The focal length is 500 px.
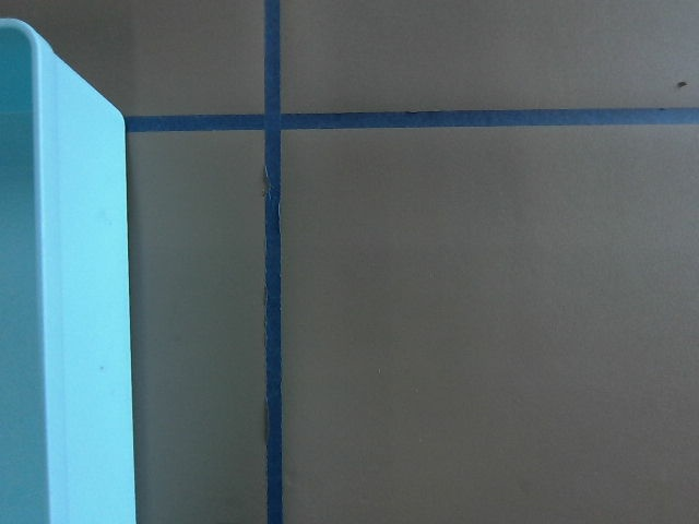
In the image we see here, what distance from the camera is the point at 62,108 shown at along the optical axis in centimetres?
23.9

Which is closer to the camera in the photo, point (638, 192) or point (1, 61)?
point (1, 61)

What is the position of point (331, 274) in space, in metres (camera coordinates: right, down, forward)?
(-0.013, 0.009, 0.327)

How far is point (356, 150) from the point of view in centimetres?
32.6

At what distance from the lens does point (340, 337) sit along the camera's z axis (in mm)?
327

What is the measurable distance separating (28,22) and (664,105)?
1.366 ft

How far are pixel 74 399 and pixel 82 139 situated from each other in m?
0.13

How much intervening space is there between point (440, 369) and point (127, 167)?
9.52 inches

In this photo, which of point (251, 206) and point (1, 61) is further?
point (251, 206)

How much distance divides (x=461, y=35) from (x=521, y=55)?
1.60 inches

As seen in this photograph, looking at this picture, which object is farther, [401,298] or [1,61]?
[401,298]

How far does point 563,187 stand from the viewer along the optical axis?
32.4cm

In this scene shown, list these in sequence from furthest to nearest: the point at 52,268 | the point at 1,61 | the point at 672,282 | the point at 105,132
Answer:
1. the point at 672,282
2. the point at 105,132
3. the point at 1,61
4. the point at 52,268

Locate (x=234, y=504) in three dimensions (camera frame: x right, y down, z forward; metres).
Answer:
(-0.076, 0.159, 0.328)

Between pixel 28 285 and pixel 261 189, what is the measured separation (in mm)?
162

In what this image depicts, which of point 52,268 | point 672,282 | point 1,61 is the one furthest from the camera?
point 672,282

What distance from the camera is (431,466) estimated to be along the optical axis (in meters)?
0.33

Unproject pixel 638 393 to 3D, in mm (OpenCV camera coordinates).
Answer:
(185, 86, 323)

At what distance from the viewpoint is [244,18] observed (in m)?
0.33

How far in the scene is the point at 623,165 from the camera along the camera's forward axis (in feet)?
1.06

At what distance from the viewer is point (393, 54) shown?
0.33 metres

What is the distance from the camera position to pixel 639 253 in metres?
0.32

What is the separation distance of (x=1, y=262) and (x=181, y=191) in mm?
125
